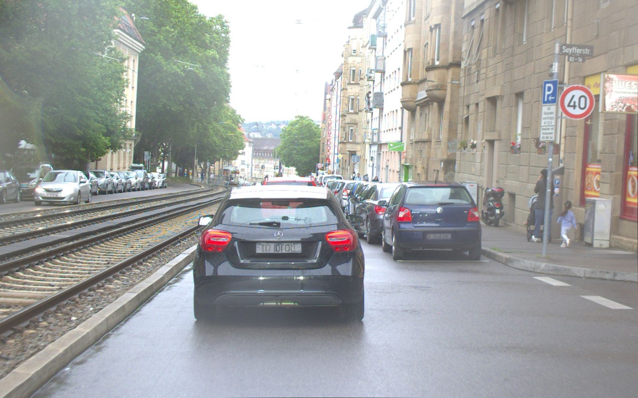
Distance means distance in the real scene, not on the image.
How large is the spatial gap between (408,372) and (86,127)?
5484 cm

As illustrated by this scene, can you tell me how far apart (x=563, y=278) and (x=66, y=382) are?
426 inches

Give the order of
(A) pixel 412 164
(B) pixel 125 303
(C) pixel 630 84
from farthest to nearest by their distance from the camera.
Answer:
(A) pixel 412 164, (C) pixel 630 84, (B) pixel 125 303

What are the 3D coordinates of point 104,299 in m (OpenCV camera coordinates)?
(-2.55, 1.25, 13.65)

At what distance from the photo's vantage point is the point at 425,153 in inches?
2378

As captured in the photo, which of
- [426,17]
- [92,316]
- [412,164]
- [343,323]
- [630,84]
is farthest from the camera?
[412,164]

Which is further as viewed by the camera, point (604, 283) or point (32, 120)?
point (32, 120)

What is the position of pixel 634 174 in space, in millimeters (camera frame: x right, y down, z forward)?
(6438, -409, 23047)

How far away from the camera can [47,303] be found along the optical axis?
1326cm

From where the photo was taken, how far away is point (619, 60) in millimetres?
24028

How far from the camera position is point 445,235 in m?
20.4

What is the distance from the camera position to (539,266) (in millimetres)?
18477

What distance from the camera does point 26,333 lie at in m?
10.6

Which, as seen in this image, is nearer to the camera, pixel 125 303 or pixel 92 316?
pixel 92 316

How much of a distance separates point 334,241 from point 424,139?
50.0 meters

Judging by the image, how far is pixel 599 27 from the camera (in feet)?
85.5

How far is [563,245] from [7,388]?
705 inches

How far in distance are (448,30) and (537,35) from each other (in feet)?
60.9

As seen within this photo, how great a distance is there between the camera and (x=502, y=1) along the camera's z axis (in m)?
39.3

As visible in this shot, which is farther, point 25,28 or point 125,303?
point 25,28

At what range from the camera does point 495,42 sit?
40.2 metres

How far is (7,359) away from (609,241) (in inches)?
644

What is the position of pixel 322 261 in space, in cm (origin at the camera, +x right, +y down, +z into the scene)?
(5, 65, 1103)
